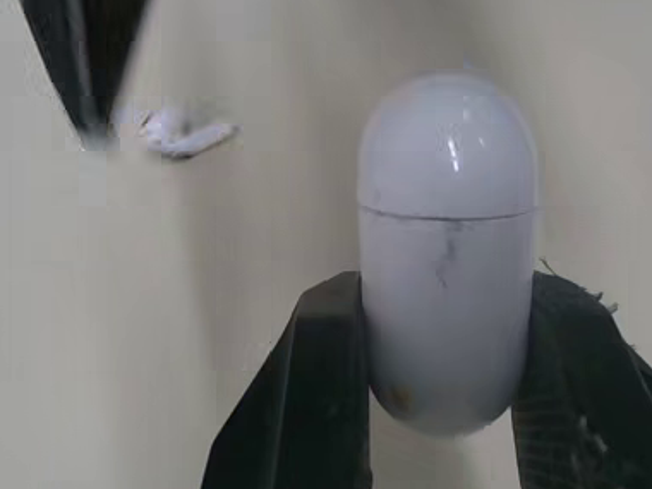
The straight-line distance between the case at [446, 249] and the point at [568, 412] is 2.0 centimetres.
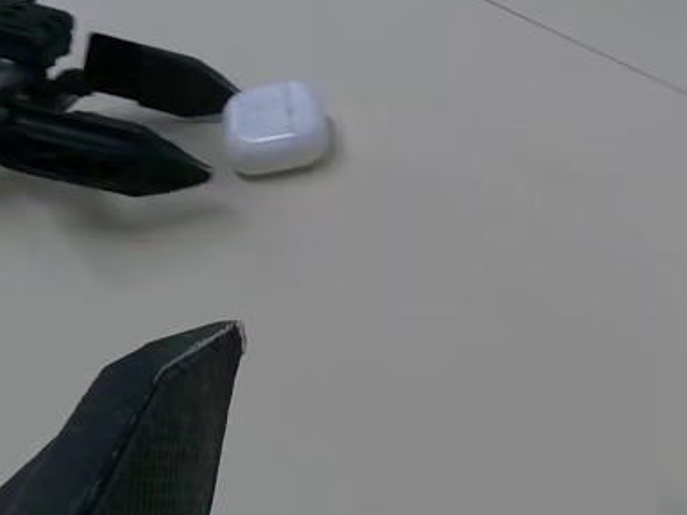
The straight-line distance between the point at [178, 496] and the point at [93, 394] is 1.4 centimetres.
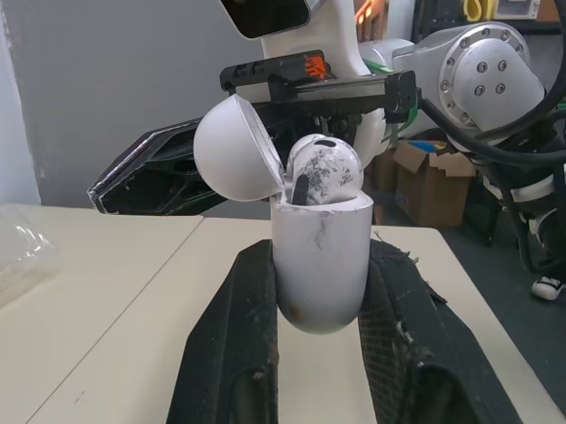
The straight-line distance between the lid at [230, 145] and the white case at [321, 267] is 3.2 centimetres.
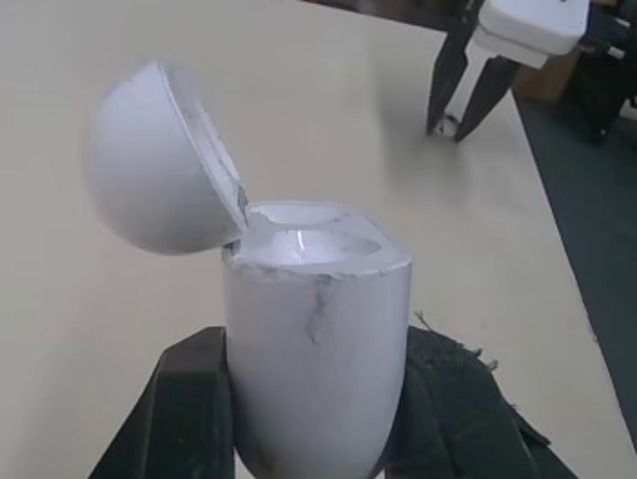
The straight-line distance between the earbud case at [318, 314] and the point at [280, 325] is 0.4 centimetres.
